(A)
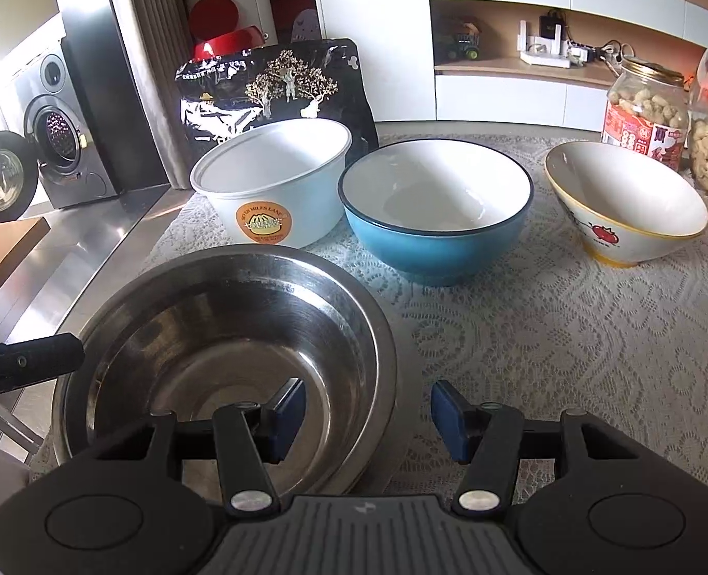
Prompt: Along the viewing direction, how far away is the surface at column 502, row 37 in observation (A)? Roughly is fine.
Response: 1466 mm.

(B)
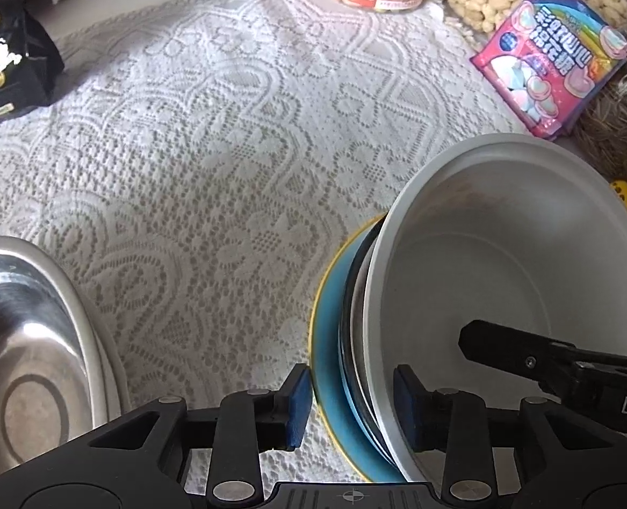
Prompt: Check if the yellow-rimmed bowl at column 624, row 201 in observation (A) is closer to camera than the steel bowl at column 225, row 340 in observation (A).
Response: No.

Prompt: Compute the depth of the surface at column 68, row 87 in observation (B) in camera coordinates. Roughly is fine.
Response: 314 mm.

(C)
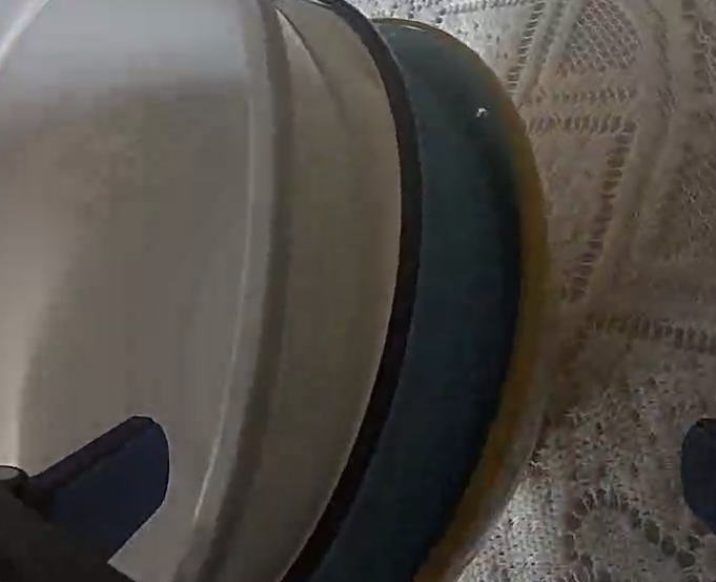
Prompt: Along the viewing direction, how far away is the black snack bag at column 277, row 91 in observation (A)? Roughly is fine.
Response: 366 mm.

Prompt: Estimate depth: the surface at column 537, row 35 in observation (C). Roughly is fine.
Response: 232 mm.

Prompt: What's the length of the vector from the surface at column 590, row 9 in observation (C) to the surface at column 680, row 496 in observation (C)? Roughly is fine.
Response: 146 mm.

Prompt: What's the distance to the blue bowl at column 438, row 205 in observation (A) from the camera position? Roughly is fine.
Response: 319 mm.

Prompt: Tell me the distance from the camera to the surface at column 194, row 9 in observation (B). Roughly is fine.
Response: 375 mm.

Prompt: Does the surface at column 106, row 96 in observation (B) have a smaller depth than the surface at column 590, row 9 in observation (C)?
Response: No.

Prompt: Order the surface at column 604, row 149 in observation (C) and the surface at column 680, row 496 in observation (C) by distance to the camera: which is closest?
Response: The surface at column 680, row 496 in observation (C).

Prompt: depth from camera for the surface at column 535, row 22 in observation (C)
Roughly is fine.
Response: 236 mm.

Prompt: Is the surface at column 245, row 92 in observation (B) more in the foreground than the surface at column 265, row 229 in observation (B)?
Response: No.

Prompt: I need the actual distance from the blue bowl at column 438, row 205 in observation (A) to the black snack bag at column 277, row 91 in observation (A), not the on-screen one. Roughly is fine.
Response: 210 mm.

